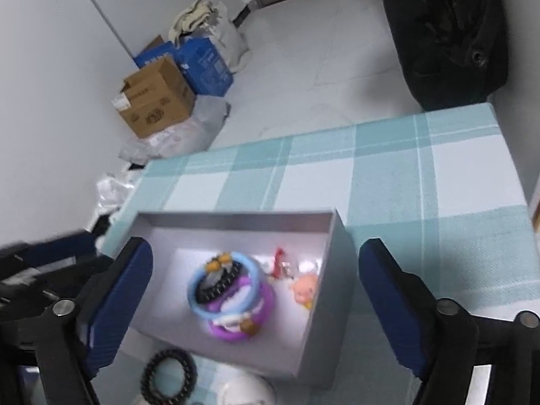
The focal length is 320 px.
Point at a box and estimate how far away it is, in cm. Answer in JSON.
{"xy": [153, 100], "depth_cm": 114.5}
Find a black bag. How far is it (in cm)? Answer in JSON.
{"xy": [446, 45], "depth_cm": 33.1}
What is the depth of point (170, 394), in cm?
18.4
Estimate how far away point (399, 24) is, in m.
0.380
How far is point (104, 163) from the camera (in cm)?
116.6
